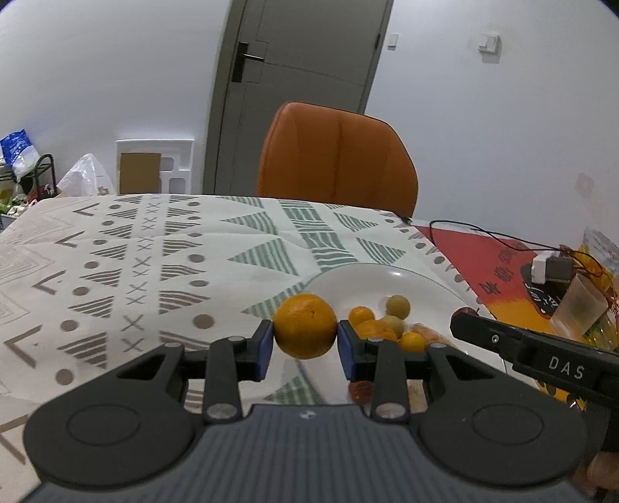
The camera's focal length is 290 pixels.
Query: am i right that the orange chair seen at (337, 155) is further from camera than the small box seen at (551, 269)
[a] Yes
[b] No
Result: [a]
